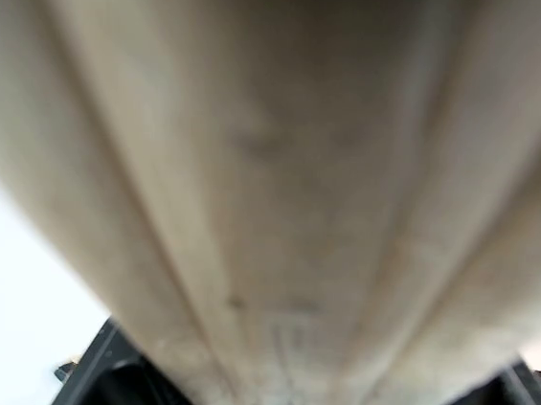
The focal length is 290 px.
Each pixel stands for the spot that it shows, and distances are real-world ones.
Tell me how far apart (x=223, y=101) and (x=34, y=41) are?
31mm

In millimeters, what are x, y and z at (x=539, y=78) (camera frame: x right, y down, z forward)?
(30, -14, 31)

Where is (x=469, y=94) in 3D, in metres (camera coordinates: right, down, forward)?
(0.023, -0.013, 0.033)

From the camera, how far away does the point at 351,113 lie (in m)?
0.03

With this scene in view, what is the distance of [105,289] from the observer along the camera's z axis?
5.4cm

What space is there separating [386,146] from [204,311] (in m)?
0.04

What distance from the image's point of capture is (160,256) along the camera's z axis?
0.05 meters

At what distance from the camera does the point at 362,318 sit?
0.162 feet

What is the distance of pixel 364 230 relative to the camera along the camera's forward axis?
0.04 meters

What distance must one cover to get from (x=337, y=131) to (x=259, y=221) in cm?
1.5

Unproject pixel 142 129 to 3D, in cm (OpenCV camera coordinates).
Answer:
(-1.6, -0.9, 3.8)

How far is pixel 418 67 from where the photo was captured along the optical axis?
32 millimetres

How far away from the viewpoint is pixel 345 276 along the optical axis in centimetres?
4.5

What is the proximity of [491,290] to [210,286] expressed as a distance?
47 millimetres

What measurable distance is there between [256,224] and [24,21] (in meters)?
0.04

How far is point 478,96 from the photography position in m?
0.03

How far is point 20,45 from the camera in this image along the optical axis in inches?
1.80
